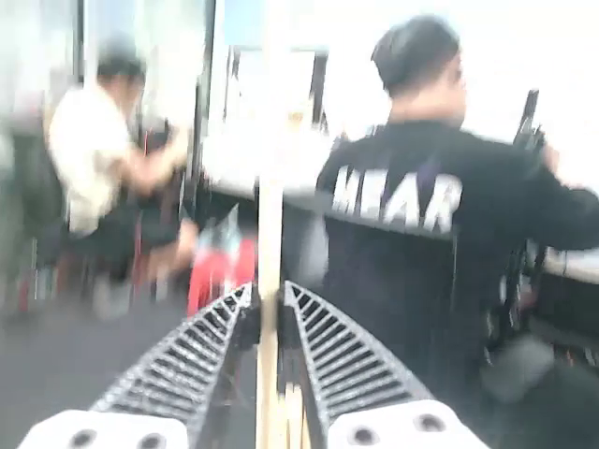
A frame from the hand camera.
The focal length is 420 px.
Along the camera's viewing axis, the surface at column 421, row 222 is 67 cm out.
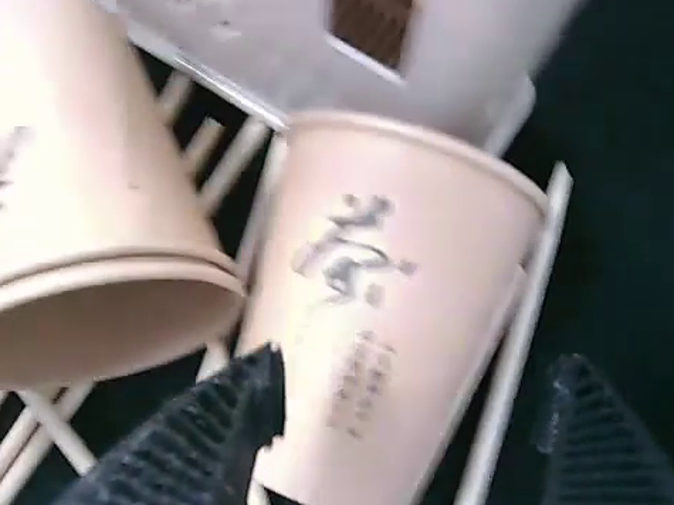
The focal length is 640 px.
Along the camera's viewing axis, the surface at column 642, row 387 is 20 cm out.
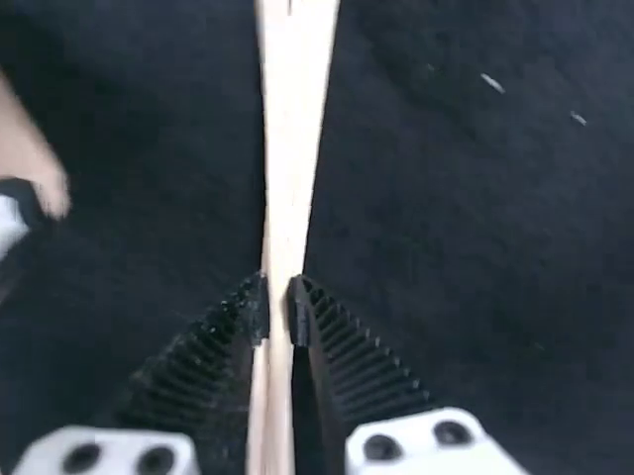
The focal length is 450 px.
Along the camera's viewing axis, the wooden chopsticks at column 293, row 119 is 12 cm out.
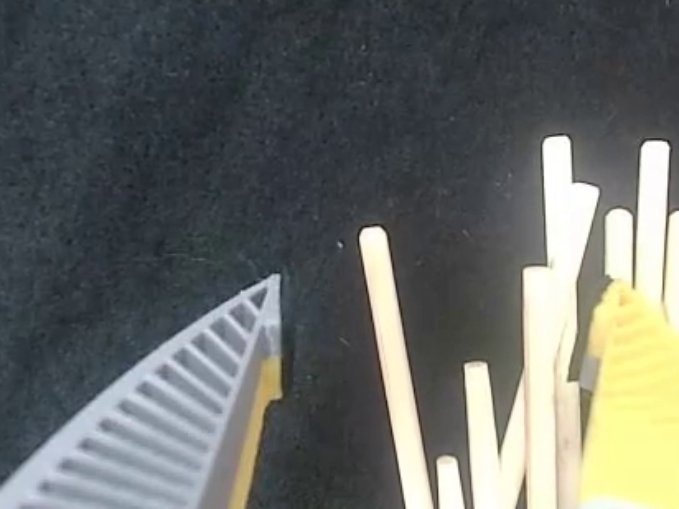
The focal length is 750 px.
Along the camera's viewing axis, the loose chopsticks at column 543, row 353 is 15 cm out.
